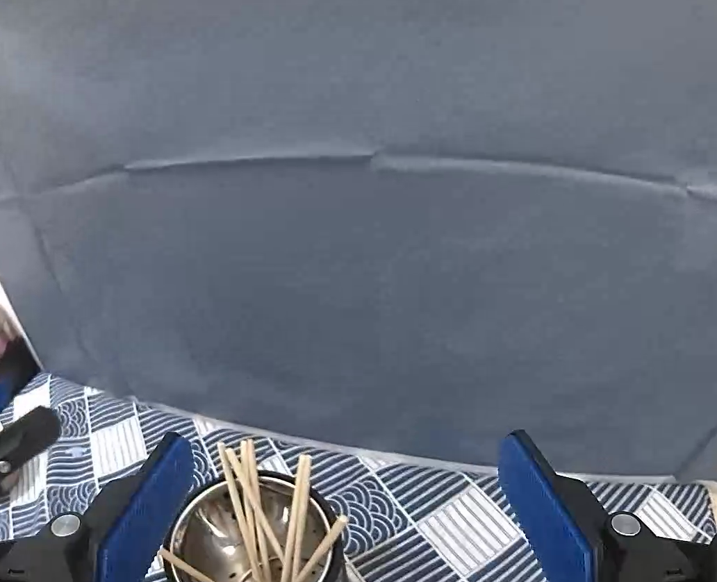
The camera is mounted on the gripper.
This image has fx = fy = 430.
Input: nearer the camera? the surface at (278, 148) or the surface at (668, 111)
Output: The surface at (668, 111).
Input: Estimate depth: the surface at (581, 328).
Output: 29.1 cm.
Input: what is distance between the surface at (134, 494) and the surface at (133, 313)
Output: 38.7 cm.
Input: Which one is less deep in the scene, the surface at (329, 35) or the surface at (133, 313)?
Output: The surface at (329, 35).
Input: Tell me the distance from the viewpoint to the surface at (134, 494).
Output: 7.7 cm.
Input: Depth estimate for the surface at (596, 64), please.
Output: 19.8 cm.
